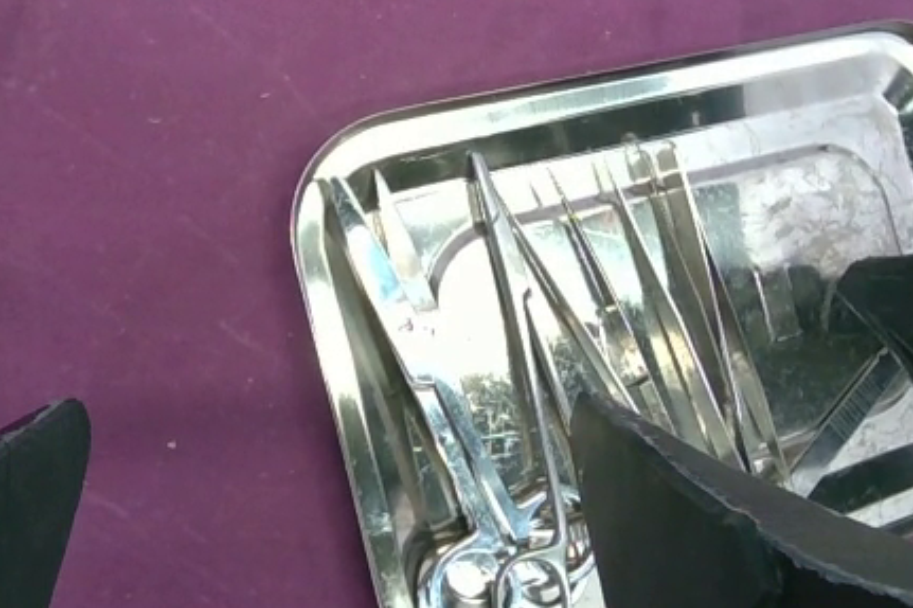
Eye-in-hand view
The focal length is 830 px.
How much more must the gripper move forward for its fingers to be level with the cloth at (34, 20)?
About 11.6 cm
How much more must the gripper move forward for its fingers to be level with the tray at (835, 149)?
About 13.4 cm
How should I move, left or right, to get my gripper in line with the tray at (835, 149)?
Right
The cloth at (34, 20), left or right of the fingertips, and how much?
8.2 cm to the left
